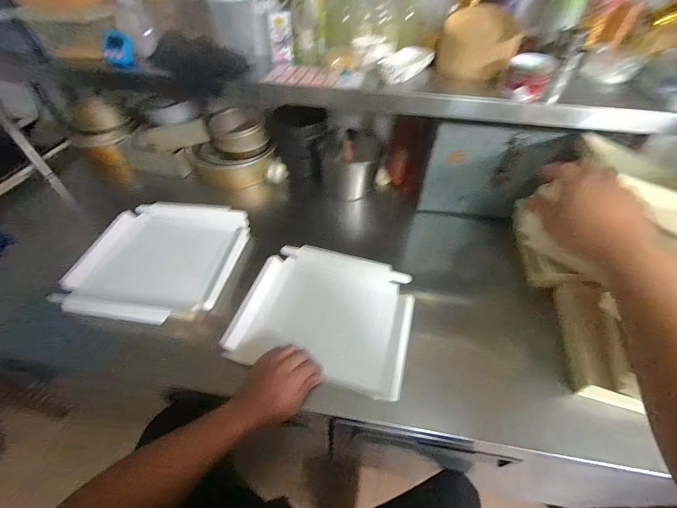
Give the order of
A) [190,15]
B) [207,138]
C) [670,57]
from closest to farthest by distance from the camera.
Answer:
[670,57]
[190,15]
[207,138]

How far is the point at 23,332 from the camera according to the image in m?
0.83

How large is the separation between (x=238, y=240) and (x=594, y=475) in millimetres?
1299

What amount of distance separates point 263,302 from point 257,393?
0.657 feet

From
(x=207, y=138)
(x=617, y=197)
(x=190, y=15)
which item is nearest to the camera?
(x=617, y=197)

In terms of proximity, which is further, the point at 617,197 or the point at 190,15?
the point at 190,15

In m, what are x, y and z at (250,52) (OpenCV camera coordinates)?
(-0.194, -0.445, 0.649)

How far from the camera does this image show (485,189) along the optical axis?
73.6 centimetres

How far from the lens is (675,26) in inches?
23.60

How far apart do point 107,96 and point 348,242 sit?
2.886ft

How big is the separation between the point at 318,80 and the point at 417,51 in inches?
9.18

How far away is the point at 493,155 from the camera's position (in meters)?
0.68

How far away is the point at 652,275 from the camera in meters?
0.26

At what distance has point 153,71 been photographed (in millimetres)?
698

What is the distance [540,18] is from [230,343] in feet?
3.16

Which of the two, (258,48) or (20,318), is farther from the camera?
(20,318)

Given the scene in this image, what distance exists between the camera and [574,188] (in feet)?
1.03

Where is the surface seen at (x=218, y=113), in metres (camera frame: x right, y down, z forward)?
(-0.353, -0.413, 0.862)

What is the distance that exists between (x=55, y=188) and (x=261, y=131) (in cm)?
76.9

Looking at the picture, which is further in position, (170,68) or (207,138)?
(207,138)

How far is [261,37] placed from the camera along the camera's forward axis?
2.142ft

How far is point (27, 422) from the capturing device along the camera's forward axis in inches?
39.63

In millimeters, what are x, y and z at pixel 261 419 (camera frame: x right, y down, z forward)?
(-116, 248, 441)
